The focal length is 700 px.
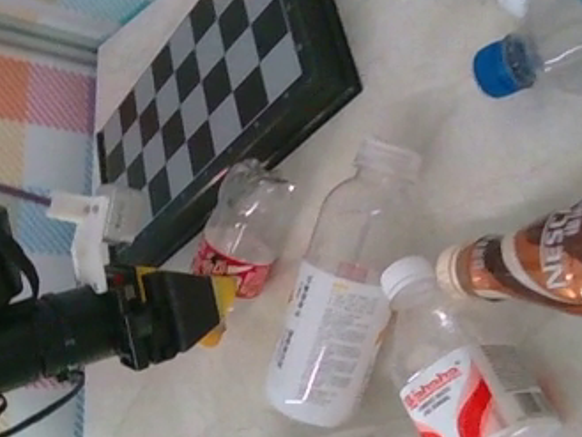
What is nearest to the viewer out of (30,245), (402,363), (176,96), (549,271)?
(549,271)

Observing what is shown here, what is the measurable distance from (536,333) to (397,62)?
21.4 centimetres

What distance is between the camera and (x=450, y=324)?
406 millimetres

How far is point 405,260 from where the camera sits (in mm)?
416

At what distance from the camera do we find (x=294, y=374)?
0.442 m

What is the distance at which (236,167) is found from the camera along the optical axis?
0.543 metres

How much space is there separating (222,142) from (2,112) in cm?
45.9

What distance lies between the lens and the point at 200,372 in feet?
2.148

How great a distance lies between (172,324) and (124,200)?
95 millimetres

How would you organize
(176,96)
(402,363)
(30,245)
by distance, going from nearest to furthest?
(402,363) → (176,96) → (30,245)

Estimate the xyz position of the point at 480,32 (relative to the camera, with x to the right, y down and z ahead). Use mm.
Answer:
(119, -117, 441)

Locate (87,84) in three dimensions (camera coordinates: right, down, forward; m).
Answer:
(-0.293, -0.194, 0.993)

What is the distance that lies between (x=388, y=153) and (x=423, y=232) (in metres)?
0.062

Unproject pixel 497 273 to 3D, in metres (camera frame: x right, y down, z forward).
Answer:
(0.107, 0.029, 0.365)

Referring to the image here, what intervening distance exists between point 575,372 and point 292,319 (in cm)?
16.9

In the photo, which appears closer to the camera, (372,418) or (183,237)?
(372,418)

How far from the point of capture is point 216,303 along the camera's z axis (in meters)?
0.513

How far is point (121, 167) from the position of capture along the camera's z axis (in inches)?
29.15

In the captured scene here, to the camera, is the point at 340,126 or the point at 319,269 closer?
the point at 319,269

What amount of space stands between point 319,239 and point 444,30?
162mm

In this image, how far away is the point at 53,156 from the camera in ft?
3.096

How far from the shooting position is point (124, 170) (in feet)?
2.414

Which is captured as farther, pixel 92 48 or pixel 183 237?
pixel 92 48
